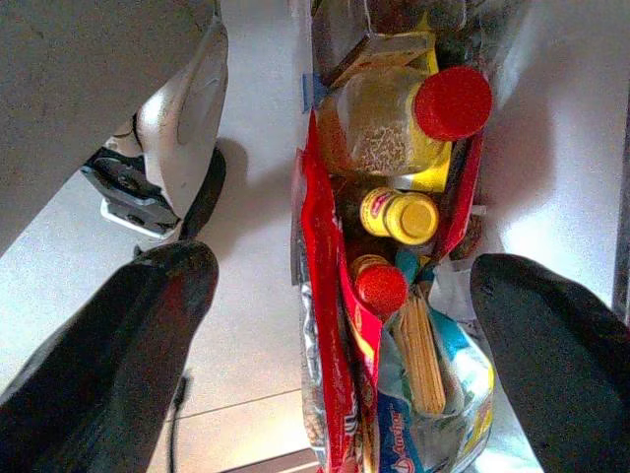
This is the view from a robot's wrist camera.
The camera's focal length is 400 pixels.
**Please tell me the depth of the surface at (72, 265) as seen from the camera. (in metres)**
The surface at (72, 265) sits about 0.575 m away.

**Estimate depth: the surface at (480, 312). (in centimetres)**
I'd estimate 9.7 cm.

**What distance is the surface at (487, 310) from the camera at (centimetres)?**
Approximately 9.4 cm.

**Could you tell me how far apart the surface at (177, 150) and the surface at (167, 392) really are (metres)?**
It comes to 0.186 m.

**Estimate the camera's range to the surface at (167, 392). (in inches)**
It's about 2.9 in away.

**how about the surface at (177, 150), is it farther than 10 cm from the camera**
yes

